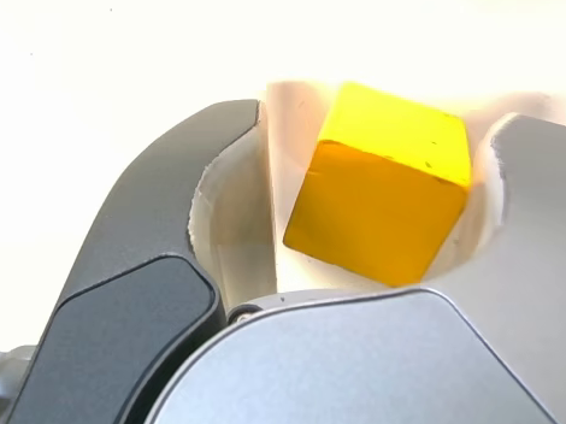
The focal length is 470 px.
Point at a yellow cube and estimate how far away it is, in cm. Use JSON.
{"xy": [382, 196], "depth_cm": 11.8}
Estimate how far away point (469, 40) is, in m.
0.134
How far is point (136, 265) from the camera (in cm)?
7.3
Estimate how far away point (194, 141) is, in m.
0.098
